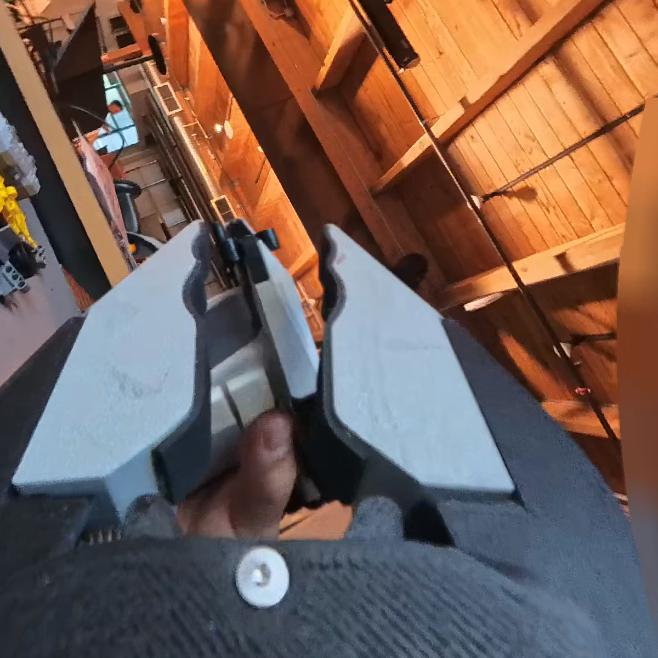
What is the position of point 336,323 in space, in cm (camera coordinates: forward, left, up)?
(9.3, -0.1, 0.2)

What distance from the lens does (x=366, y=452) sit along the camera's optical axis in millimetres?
72

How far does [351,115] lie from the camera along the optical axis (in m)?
4.569

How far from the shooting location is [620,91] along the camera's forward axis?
8.170 ft

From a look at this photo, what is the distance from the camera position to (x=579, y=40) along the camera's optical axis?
2499 mm

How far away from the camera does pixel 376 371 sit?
0.277 ft

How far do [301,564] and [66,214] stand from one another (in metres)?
0.679

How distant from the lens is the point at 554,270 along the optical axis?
3151mm

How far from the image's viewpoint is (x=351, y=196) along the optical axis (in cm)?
444.1

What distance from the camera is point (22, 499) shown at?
60 millimetres

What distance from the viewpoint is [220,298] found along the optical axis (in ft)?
0.598

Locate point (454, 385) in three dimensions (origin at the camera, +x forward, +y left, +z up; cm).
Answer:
(8.4, -2.1, -0.9)

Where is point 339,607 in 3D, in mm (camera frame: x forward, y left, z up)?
(53, 0, -29)
